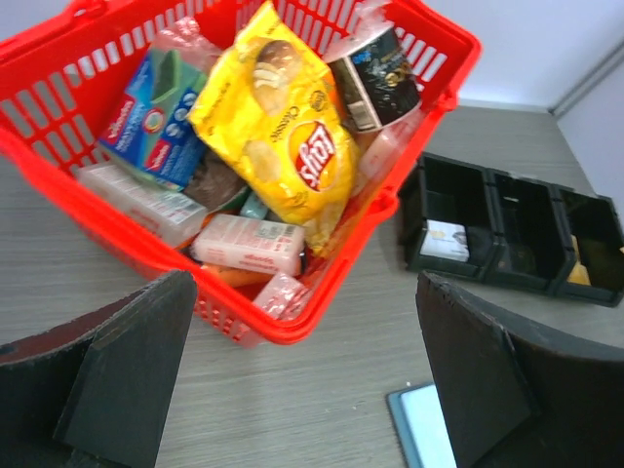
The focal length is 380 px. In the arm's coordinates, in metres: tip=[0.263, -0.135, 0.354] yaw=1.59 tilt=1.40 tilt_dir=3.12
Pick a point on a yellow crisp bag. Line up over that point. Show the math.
Yellow crisp bag: at (265, 112)
Where the gripper would land: (236, 394)
Gap right in the image ≈ -0.006 m, after correcting for the viewing angle (in raw pixels, the point is right of the landing spot)
Gap up in the image ≈ 0.257 m
Image right, in the arm's axes = (cos(yaw), sin(yaw)) = (cos(1.59), sin(1.59)) = (-0.019, 1.000)
Image up, in the arm's axes = (-sin(yaw), cos(yaw)) = (-1.000, -0.019)
Move = gap right * image right + gap up * image up = -0.006 * (-0.019, 1.000) + 0.257 * (-1.000, -0.019) = (-0.257, -0.011) m
Target = tip + move = (0.263, -0.135) + (-0.257, -0.011) = (0.006, -0.146) m
Length of the move = sqrt((-0.257)^2 + (-0.011)^2) = 0.257 m
Already lined up (within 0.02 m)? 0.257 >= 0.02, so no
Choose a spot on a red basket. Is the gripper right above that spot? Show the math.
Red basket: at (65, 68)
Where the gripper would land: (236, 394)
Gap right in the image ≈ -0.187 m
Gap up in the image ≈ 0.239 m
Image right, in the arm's axes = (cos(yaw), sin(yaw)) = (cos(1.59), sin(1.59)) = (-0.019, 1.000)
Image up, in the arm's axes = (-sin(yaw), cos(yaw)) = (-1.000, -0.019)
Move = gap right * image right + gap up * image up = -0.187 * (-0.019, 1.000) + 0.239 * (-1.000, -0.019) = (-0.235, -0.192) m
Target = tip + move = (0.263, -0.135) + (-0.235, -0.192) = (0.028, -0.327) m
Length of the move = sqrt((-0.235)^2 + (-0.192)^2) = 0.303 m
Lined up (within 0.02 m)? 0.303 >= 0.02, so no
